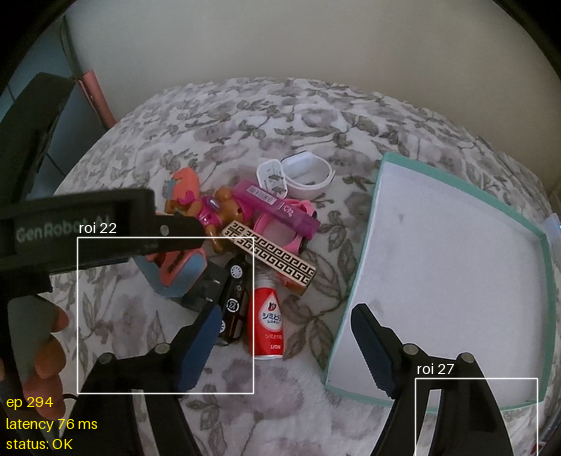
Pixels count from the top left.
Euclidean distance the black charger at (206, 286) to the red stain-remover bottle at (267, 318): 49 mm
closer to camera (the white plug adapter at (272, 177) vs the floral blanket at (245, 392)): the floral blanket
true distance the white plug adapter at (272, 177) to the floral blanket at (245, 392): 184 mm
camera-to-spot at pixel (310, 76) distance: 408 mm
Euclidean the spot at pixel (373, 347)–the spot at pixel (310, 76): 569 mm
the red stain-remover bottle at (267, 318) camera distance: 148 mm
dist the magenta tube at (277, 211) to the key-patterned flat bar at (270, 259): 43 mm
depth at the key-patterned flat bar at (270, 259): 158 mm
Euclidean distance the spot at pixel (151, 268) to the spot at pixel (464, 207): 319 mm
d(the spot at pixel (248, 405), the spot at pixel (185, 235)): 134 mm
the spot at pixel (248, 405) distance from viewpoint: 133 mm
